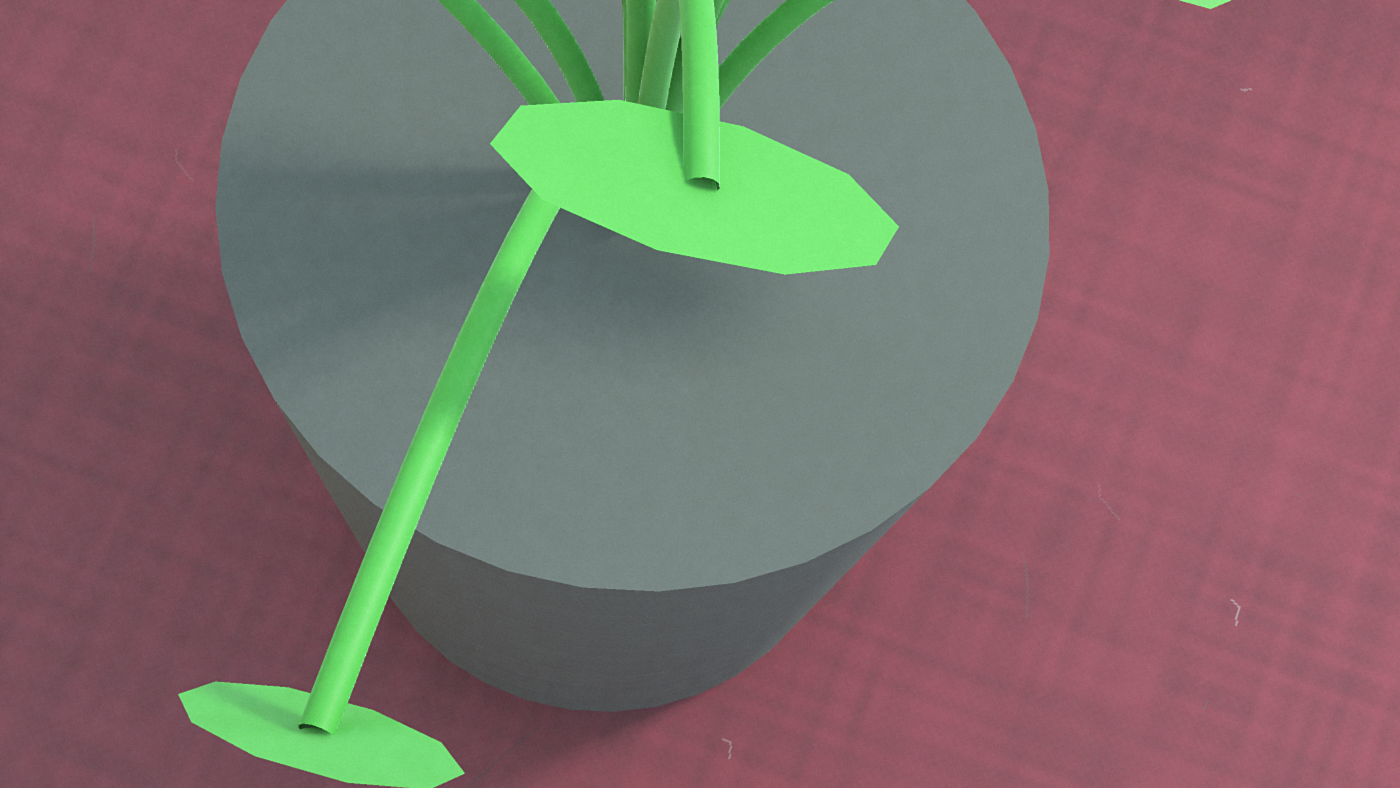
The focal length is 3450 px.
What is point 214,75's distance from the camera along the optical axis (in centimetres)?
65.4

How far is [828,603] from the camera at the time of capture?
0.621 metres

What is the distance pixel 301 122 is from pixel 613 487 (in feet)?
0.248

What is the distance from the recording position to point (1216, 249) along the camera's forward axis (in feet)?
2.148

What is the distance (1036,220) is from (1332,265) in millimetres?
146

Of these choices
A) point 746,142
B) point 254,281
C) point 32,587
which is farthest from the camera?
point 32,587

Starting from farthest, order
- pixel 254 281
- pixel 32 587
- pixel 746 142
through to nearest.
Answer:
1. pixel 32 587
2. pixel 254 281
3. pixel 746 142

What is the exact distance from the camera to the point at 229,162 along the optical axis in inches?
20.48

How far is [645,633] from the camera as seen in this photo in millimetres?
532

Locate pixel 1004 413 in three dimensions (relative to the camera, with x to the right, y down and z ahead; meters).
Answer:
(0.056, 0.004, 0.638)

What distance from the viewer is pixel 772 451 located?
508 mm

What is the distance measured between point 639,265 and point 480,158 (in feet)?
0.097

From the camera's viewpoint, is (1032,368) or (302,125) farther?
(1032,368)

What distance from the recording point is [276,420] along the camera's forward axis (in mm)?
627

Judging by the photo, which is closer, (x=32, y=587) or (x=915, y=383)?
(x=915, y=383)

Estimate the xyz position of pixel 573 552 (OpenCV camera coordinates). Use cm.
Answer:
(-1.8, 2.3, 49.9)

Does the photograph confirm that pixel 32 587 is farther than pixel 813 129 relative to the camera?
Yes

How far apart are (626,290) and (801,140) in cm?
3.7

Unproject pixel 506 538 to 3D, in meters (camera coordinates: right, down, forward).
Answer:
(-0.028, 0.021, 0.499)

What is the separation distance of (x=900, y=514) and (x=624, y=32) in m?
0.087

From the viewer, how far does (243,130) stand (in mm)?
522

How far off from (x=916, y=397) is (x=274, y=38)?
0.113 m

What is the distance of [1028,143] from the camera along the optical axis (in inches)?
20.92
